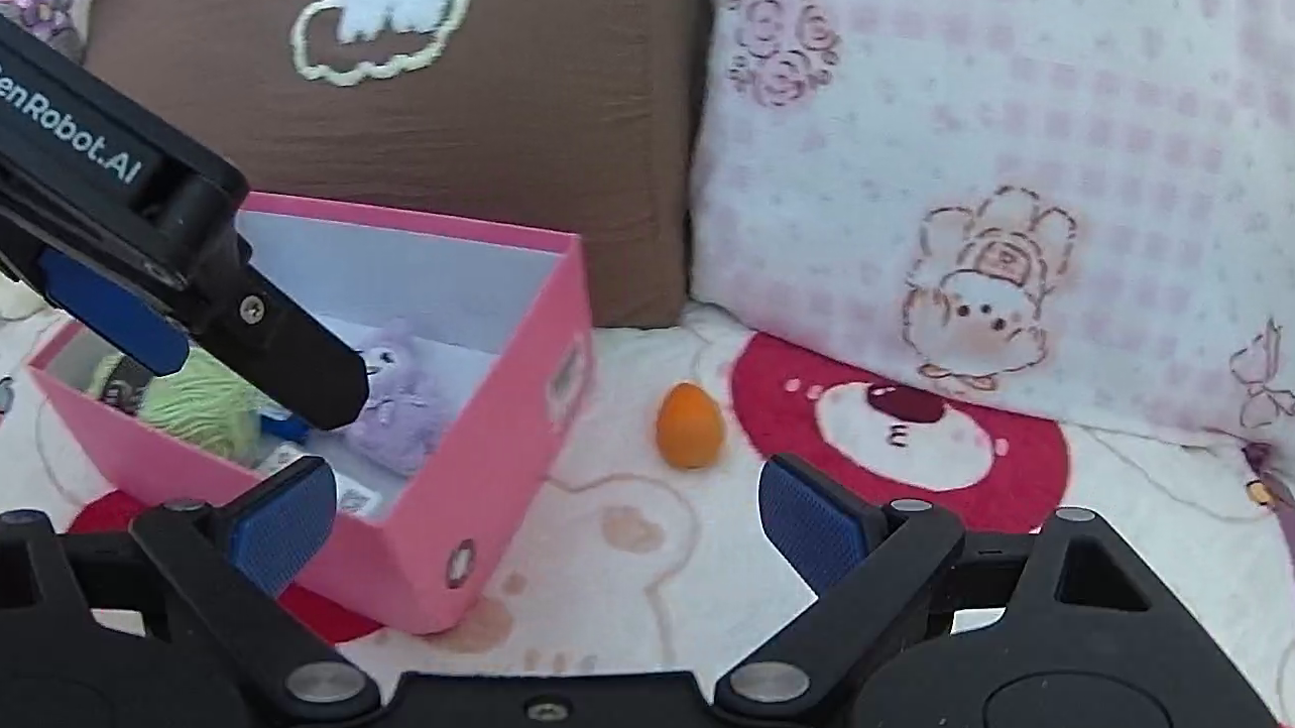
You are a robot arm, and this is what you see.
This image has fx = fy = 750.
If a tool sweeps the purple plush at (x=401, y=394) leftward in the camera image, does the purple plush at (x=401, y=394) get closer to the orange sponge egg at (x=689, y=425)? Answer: no
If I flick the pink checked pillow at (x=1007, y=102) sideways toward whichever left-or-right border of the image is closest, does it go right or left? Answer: right
